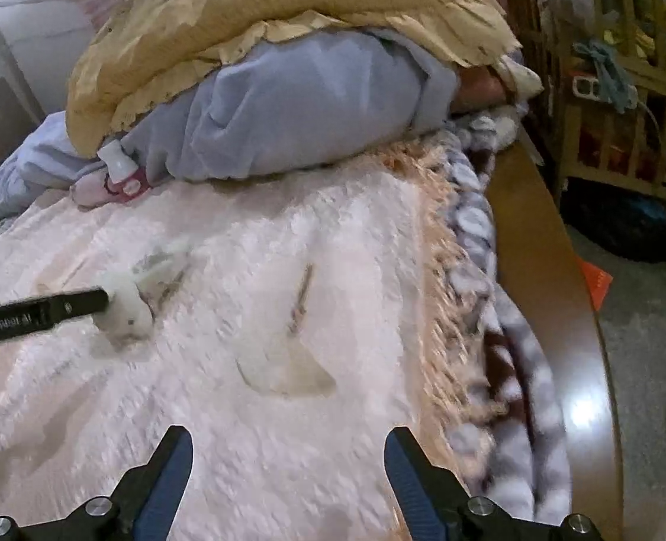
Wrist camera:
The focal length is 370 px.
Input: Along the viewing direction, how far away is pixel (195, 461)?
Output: Close to 160 millimetres.
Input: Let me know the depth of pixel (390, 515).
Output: Somewhere near 123 millimetres.
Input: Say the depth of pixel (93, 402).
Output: Roughly 222 millimetres from the viewpoint.
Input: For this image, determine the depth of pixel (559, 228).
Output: I'd estimate 253 millimetres.
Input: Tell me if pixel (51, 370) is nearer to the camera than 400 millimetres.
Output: Yes.
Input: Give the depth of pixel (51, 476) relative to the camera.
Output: 167 millimetres, roughly.
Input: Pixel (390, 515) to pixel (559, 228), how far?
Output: They're about 246 millimetres apart.
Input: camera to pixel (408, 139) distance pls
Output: Roughly 331 millimetres.
